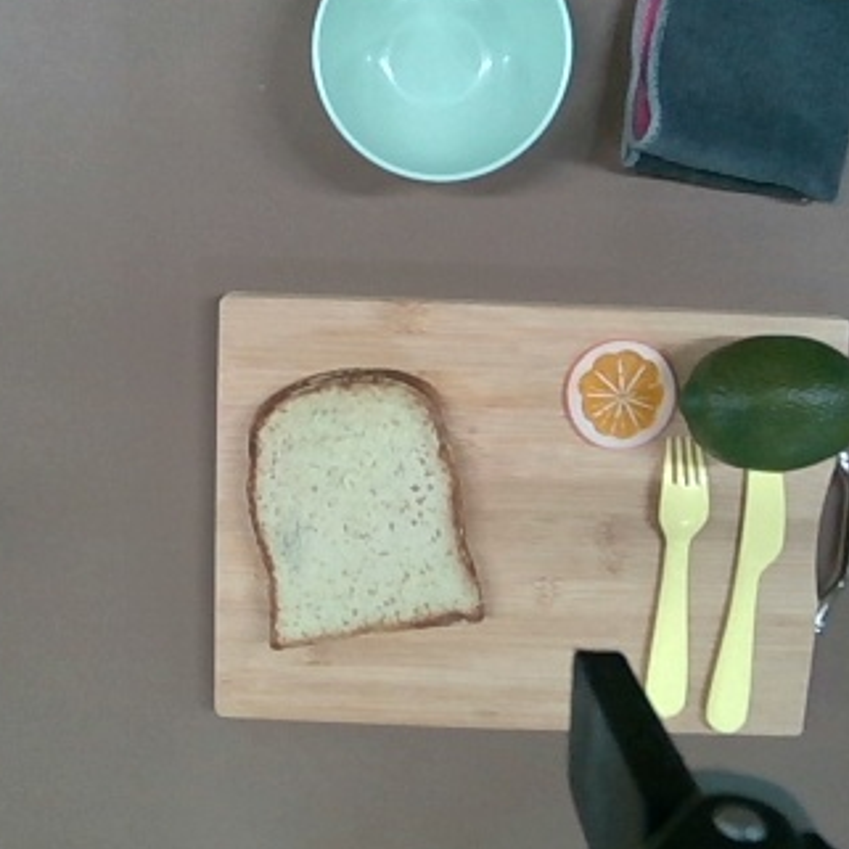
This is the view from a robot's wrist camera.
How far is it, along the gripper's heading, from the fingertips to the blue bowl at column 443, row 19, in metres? 0.366
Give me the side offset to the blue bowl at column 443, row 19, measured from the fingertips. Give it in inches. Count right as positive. 2.4
